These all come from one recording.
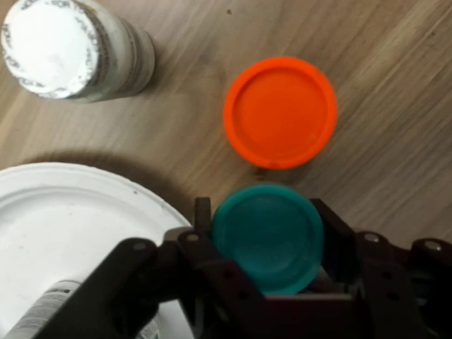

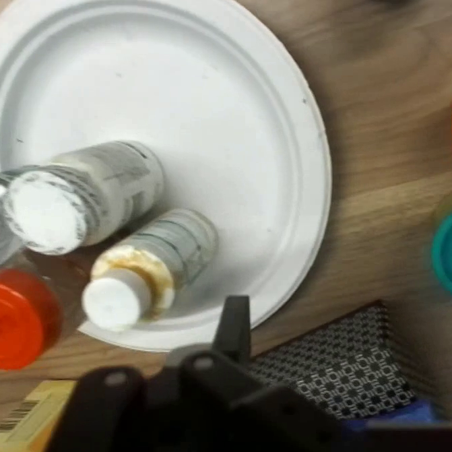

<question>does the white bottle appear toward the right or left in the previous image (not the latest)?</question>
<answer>left</answer>
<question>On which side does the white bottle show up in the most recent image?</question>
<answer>left</answer>
